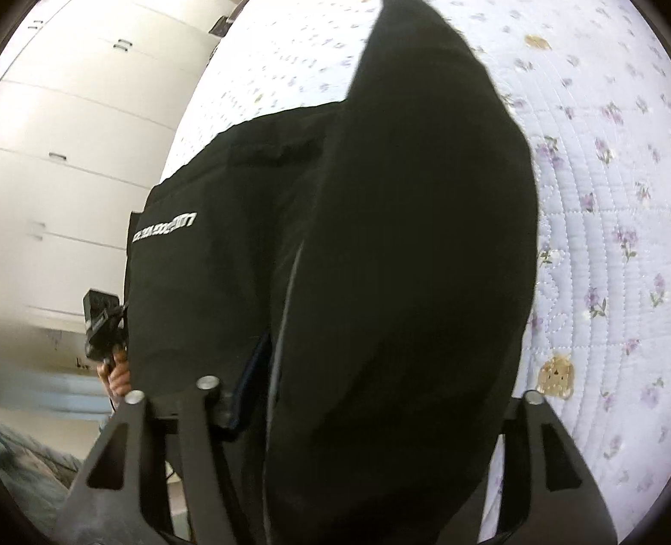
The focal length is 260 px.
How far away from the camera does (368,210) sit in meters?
0.07

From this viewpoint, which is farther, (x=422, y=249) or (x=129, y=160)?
(x=129, y=160)

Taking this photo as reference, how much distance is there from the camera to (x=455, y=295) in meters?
0.06

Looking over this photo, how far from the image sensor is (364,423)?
0.223 feet

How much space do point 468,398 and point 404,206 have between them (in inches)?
2.26

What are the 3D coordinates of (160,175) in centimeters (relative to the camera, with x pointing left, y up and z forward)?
(115.4, 63.9, 139.9)

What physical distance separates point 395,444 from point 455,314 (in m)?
0.04

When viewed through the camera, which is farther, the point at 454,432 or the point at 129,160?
the point at 129,160

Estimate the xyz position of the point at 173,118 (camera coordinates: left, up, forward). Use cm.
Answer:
(116.5, 110.7, 141.5)

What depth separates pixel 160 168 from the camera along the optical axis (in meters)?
1.40

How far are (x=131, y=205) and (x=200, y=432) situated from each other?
5.866 ft

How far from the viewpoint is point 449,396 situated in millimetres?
64

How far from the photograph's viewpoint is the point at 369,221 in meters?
0.07

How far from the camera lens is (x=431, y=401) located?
6.5cm

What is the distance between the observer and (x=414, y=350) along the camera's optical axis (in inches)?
2.60

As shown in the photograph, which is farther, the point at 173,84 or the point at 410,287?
the point at 173,84

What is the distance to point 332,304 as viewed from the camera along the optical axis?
0.07 metres

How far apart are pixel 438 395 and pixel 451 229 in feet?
0.15

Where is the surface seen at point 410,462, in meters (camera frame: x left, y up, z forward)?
(-0.022, -0.057, 0.063)

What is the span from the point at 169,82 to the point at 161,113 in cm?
30.8
